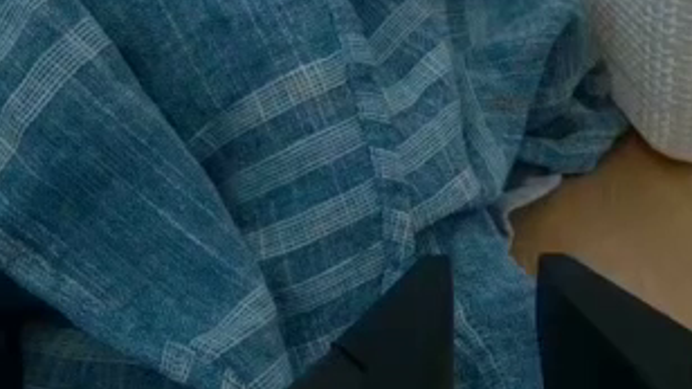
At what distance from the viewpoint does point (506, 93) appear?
0.23m

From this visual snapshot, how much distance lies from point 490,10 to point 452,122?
0.285ft

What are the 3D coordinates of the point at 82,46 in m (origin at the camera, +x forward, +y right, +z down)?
(0.152, -0.053, -0.030)

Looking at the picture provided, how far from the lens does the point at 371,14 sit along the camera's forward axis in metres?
0.20

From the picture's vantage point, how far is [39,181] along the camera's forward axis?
149mm

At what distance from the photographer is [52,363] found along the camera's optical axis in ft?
0.57

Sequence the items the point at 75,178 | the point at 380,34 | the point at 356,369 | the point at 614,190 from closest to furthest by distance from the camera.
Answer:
the point at 356,369
the point at 75,178
the point at 380,34
the point at 614,190

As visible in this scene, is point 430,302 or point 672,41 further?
point 672,41

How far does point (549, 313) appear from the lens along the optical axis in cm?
9.4

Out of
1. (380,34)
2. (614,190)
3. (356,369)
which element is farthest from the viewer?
(614,190)

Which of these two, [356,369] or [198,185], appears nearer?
[356,369]

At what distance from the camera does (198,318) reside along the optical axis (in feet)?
0.49

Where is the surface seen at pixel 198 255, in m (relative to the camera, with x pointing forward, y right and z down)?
(0.153, -0.029, 0.012)

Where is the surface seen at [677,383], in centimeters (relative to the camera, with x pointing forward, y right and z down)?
(6.4, 3.0, 1.7)

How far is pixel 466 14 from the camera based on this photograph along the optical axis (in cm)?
26.2

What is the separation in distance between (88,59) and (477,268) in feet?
0.33

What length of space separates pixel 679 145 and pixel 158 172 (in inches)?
7.27

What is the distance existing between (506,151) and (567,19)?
56 mm

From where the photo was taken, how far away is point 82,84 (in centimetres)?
15.1

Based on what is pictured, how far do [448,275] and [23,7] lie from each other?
4.23 inches

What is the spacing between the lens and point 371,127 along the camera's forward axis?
0.567 ft

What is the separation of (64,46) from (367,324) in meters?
0.10
